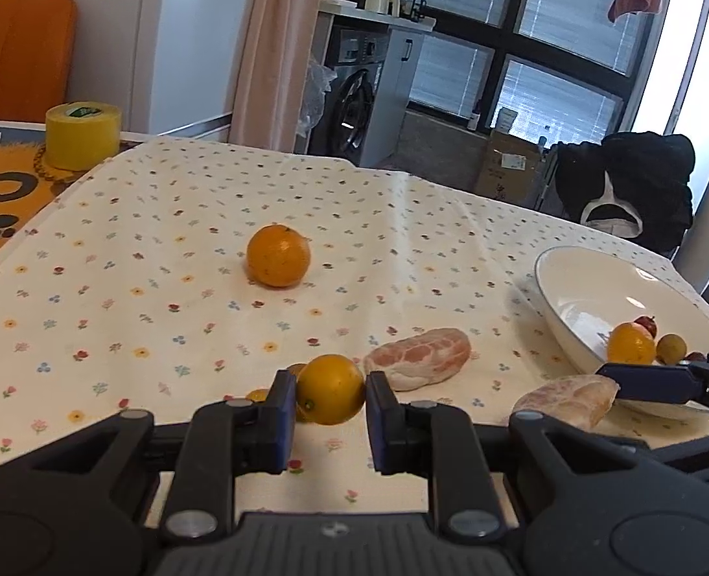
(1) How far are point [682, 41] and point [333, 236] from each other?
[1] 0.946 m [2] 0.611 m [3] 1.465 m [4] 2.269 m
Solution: [4]
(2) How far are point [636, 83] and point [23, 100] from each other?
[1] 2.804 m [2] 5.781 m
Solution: [1]
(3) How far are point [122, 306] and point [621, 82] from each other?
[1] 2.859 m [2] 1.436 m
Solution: [1]
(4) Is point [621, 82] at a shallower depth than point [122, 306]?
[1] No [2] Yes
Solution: [1]
